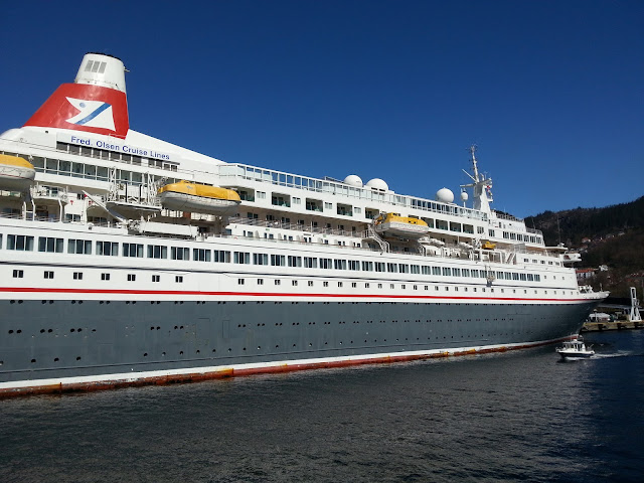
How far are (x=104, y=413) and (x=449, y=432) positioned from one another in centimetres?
1229

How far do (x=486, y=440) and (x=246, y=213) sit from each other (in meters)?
19.4

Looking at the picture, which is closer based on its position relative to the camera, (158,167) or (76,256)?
(76,256)

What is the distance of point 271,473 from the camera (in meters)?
12.4

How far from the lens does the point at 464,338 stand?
3425cm

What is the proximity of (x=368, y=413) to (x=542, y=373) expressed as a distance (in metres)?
13.5

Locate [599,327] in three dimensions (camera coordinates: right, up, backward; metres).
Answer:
(44.18, -13.71, -75.69)

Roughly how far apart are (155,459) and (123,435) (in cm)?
247

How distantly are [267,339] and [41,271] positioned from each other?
1131 cm

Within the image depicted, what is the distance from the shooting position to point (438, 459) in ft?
44.1

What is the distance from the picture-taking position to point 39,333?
1991 centimetres

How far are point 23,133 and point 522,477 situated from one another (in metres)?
25.8

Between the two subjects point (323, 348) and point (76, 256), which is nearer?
point (76, 256)

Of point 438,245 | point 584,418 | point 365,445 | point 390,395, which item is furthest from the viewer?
point 438,245

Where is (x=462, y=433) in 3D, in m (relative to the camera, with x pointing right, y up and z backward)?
(4.64, -6.33, -15.69)

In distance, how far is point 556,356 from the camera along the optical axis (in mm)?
34188

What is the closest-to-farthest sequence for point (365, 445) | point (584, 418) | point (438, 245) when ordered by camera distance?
point (365, 445) < point (584, 418) < point (438, 245)

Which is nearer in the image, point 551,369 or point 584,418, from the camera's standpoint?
point 584,418

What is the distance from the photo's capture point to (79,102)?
86.8ft

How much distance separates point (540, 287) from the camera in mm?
39750

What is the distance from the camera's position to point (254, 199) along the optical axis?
29.2 meters

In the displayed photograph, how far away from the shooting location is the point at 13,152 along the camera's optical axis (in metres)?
23.0

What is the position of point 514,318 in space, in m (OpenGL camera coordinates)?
(15.21, -6.08, -37.50)
